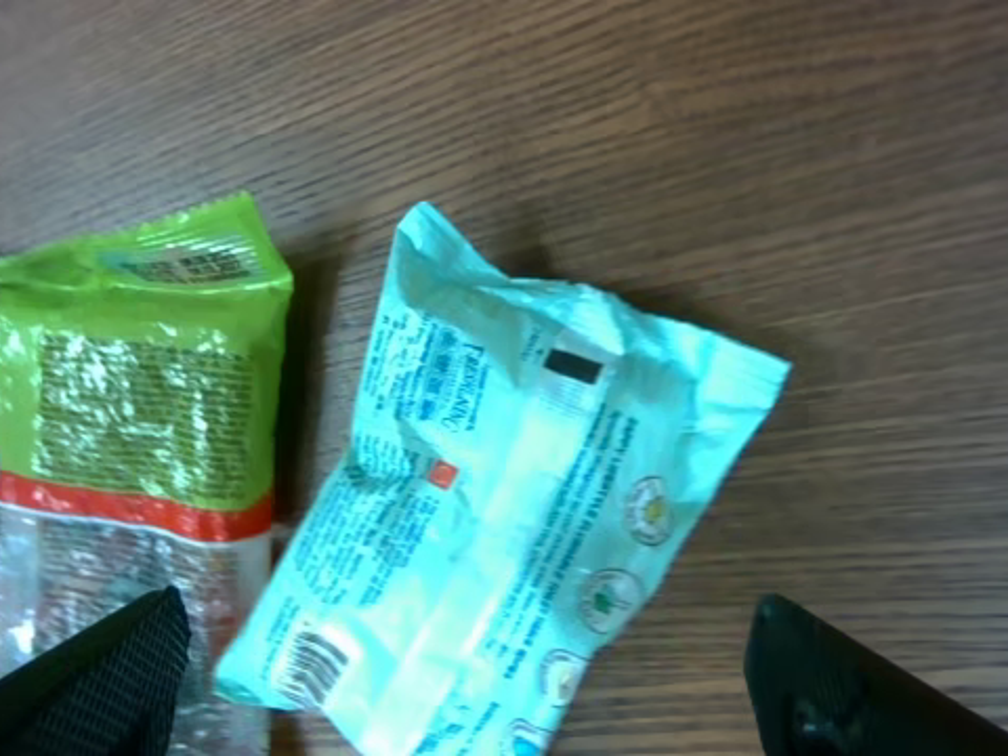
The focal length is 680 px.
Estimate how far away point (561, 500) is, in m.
0.124
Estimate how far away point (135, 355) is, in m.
0.170
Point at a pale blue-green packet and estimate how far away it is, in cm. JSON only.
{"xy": [563, 410], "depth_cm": 12.4}
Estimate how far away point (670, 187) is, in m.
0.147
